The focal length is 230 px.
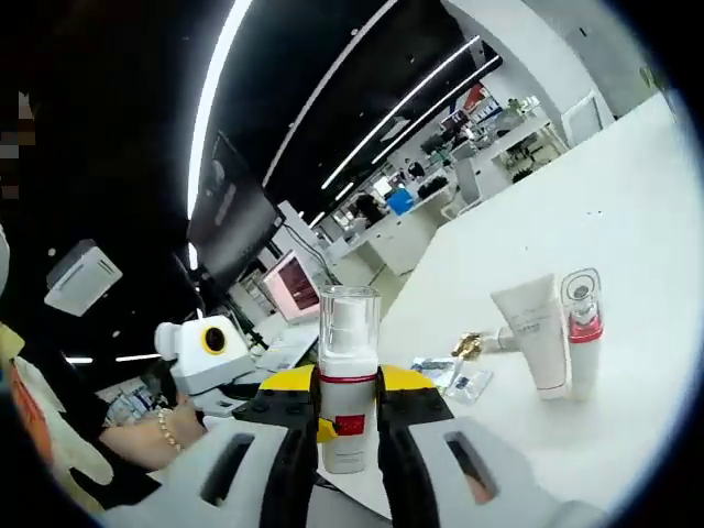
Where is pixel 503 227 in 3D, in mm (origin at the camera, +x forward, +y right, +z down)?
(637, 509, -124)

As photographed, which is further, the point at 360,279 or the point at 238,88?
the point at 360,279

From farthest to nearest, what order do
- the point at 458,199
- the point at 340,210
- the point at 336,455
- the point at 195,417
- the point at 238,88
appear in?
the point at 340,210, the point at 458,199, the point at 238,88, the point at 195,417, the point at 336,455

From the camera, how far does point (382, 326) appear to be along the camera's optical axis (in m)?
0.720

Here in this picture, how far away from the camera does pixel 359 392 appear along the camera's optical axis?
0.100m

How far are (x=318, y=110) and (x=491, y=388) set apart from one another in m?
3.794

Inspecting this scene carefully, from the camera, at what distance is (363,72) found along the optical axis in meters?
2.599

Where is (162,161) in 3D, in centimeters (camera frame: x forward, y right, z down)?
(165.2, -193.4, -107.6)

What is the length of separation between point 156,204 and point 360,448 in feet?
10.373

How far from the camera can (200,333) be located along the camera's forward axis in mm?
168

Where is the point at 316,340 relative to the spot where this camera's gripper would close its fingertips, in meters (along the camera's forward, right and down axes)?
(0.522, -0.106, 0.166)

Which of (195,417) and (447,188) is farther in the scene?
(447,188)

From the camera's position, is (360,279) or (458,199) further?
(360,279)

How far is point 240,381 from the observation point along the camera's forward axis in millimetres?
177

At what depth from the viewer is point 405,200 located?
283.2 centimetres

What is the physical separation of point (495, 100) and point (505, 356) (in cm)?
638.0

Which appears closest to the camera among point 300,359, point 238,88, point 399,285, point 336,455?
point 336,455

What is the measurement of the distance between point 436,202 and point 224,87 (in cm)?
272.0

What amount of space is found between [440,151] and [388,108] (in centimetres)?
162.1

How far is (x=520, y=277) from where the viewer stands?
0.402 metres

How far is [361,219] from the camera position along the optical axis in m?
4.698

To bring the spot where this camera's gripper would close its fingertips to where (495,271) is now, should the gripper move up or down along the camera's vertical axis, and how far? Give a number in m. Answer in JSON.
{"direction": "up", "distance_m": 0.039}

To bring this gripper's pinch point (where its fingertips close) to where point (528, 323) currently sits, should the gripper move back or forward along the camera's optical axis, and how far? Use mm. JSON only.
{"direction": "forward", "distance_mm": 26}

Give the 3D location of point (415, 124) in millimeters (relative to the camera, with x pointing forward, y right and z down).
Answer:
(4908, 1673, -3511)

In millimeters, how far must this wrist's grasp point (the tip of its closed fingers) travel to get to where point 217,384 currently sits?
138

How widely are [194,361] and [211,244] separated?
0.804 meters

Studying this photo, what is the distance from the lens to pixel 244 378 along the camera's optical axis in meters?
0.181
